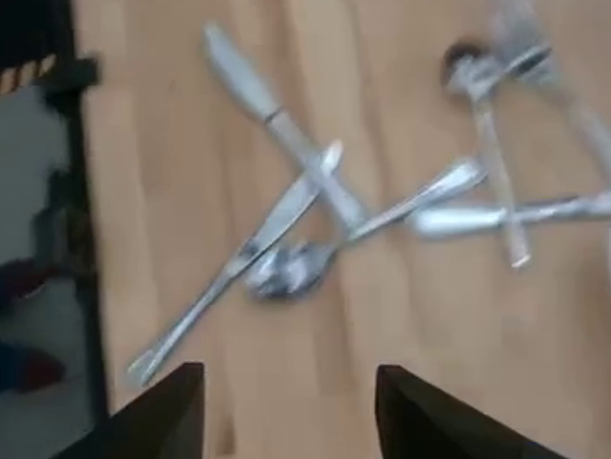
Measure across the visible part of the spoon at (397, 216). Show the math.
True size ~ 17.9 cm
Opposite edges: (251, 290), (485, 173)
Size in pixels = sqrt((485 - 251)**2 + (290 - 173)**2) = 262 px
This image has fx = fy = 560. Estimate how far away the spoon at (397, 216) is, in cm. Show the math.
Depth = focal length * true size / size in pixels = 560 * 17.9 / 262 = 38.3 cm
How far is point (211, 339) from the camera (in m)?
0.405
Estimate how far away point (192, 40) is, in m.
0.452
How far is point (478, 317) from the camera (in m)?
0.360
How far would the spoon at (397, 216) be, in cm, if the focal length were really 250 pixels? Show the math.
Depth = focal length * true size / size in pixels = 250 * 17.9 / 262 = 17.1 cm
